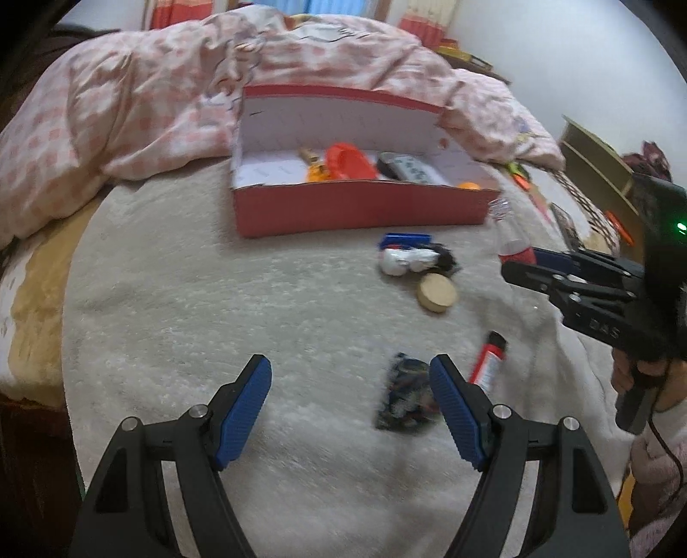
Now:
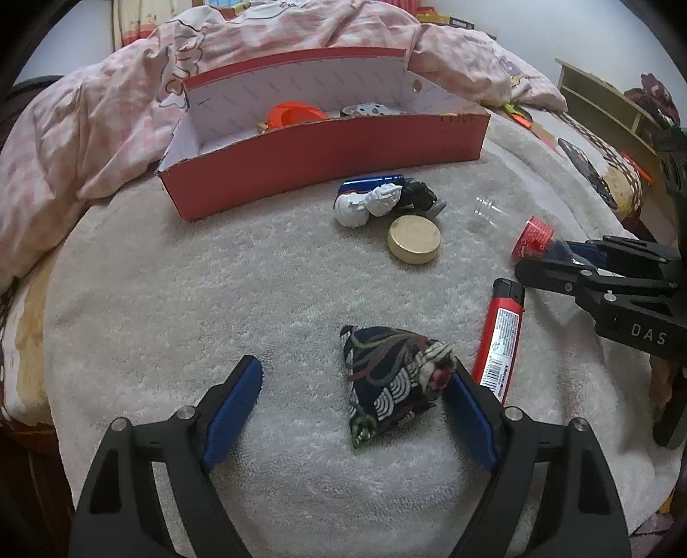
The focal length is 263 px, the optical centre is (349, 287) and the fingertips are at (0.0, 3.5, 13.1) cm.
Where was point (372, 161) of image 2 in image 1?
[408, 218]
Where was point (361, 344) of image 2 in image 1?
[403, 369]
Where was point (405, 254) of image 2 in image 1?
[431, 304]
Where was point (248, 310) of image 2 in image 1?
[313, 332]
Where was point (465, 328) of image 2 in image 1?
[465, 362]
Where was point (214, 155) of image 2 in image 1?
[287, 188]
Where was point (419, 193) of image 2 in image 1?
[445, 257]
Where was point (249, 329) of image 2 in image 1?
[315, 347]
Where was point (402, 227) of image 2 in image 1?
[430, 284]
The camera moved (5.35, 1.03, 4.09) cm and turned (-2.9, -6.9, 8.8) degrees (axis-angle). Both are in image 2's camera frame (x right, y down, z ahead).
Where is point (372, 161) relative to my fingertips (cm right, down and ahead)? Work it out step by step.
Match in image 1: (408, 218)
Lens distortion: small
Corrected for the turn = (408, 218) rotated by (2.9, 6.9, -8.8) degrees = (430, 190)
Parallax in x = 430 - 372 = 58 px
Pixels from centre = 430 - 349 = 81 px
Depth = (focal length × move right - pixels from centre × move ahead) / parallax = (263 × 5.35 - 81 × 4.09) / 58 = (1407.05 - 331.29) / 58 = 1075.76 / 58 = 18.5 cm
Right of the camera ≈ 1.8 cm
Down from the camera ≈ -9.6 cm
Offset = (right, down, depth) - fingertips = (1.8, -9.6, 18.5) - (0.0, 3.5, 13.1) = (1.8, -13.1, 5.4) cm
Between the fingers? no
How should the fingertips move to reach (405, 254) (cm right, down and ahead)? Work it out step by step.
Match in image 1: (431, 304)
Lens distortion: small
Corrected for the turn = (431, 304) rotated by (2.9, 6.9, -8.8) degrees = (468, 275)
Parallax in x = 468 - 405 = 63 px
Pixels from centre = 468 - 349 = 119 px
Depth = (focal length × move right - pixels from centre × move ahead) / parallax = (263 × 5.35 - 119 × 4.09) / 63 = (1407.05 - 486.71) / 63 = 920.34 / 63 = 14.6 cm
Right of the camera = (x - centre x) × depth / focal length = (405 - 349) × 14.6 / 263 = 3.1 cm
Down from the camera = (y - centre y) × depth / focal length = (254 - 287) × 14.6 / 263 = -1.8 cm
Offset = (right, down, depth) - fingertips = (3.1, -1.8, 14.6) - (0.0, 3.5, 13.1) = (3.1, -5.3, 1.5) cm
Between the fingers? no
